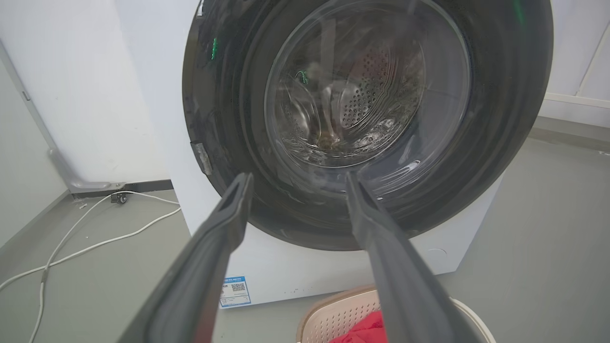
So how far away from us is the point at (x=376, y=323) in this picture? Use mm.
~463 mm
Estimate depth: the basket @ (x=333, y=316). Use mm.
~457 mm
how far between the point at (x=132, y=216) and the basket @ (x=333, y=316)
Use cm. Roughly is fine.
~89 cm
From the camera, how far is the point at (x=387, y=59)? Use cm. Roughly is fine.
~36 cm
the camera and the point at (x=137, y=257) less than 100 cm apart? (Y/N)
Y
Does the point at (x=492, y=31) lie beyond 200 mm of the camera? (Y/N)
Y
